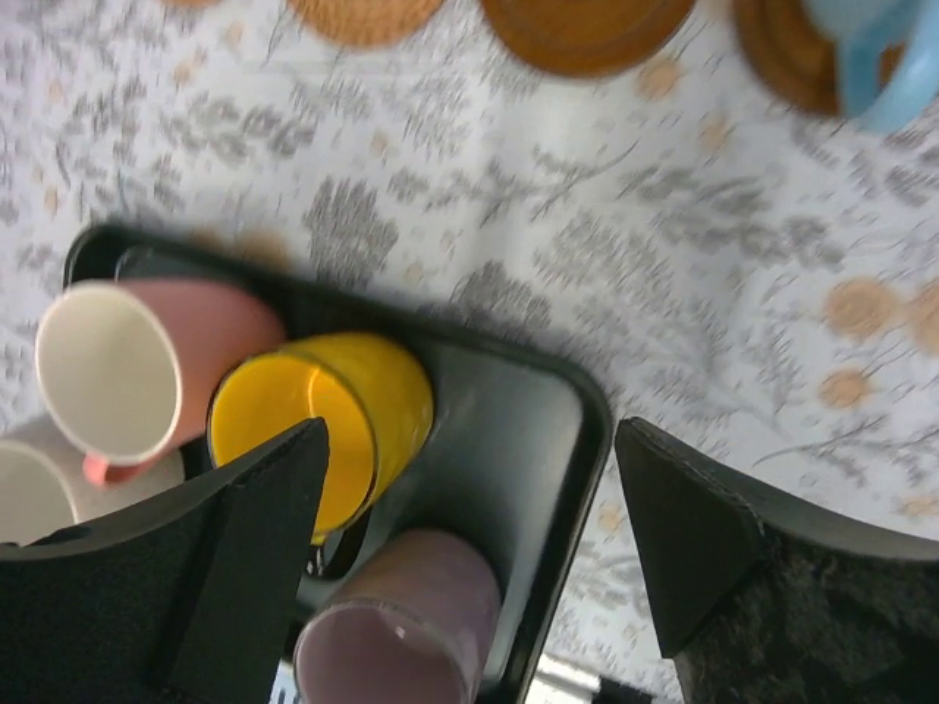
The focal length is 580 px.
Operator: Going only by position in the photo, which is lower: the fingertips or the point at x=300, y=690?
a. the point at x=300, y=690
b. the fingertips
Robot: a. the point at x=300, y=690
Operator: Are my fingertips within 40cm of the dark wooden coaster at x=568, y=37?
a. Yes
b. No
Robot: a. Yes
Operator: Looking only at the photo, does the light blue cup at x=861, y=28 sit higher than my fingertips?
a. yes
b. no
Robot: a. yes
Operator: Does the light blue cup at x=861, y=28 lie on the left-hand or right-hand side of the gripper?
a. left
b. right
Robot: b. right
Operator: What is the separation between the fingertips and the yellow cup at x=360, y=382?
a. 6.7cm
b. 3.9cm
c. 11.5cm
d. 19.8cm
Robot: c. 11.5cm
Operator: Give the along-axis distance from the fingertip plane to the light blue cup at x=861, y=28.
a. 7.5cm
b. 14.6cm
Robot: b. 14.6cm
